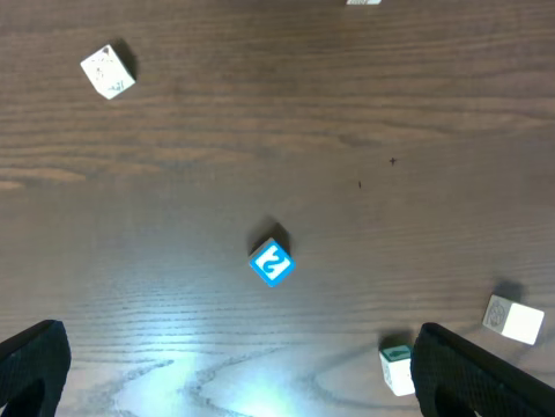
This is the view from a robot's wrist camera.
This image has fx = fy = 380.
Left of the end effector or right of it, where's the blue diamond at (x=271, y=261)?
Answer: right
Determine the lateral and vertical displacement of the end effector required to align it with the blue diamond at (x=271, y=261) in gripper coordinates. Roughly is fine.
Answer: 1 in right, 4 in down
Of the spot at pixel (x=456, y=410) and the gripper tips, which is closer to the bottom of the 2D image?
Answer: the spot at pixel (x=456, y=410)
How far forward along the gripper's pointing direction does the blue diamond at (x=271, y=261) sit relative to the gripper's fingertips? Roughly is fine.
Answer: 8 in
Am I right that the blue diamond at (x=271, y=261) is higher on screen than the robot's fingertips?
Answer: yes
